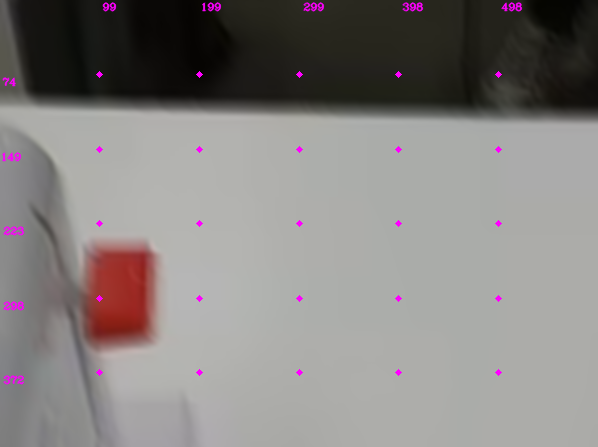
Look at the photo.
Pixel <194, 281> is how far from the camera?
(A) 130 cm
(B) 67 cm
B
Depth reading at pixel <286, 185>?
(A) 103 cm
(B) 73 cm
B
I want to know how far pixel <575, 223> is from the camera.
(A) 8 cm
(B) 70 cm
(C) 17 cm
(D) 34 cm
B
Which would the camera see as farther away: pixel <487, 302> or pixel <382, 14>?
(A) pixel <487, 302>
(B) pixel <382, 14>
B
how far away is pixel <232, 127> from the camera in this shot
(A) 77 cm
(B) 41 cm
A
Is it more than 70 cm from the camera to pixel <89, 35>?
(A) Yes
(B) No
A
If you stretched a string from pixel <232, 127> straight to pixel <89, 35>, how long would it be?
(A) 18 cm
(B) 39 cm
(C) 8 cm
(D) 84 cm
D
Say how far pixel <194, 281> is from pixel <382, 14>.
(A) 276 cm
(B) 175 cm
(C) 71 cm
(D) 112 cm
B
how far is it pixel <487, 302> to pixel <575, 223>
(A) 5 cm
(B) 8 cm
B
